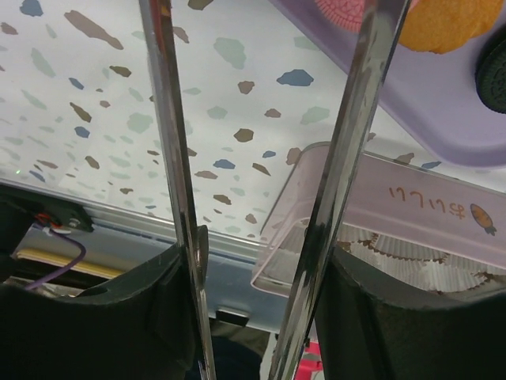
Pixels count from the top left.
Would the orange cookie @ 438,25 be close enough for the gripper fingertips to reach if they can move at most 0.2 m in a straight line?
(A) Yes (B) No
(A) Yes
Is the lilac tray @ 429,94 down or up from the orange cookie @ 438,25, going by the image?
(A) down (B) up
(A) down
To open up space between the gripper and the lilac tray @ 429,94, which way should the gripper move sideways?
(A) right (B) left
(B) left
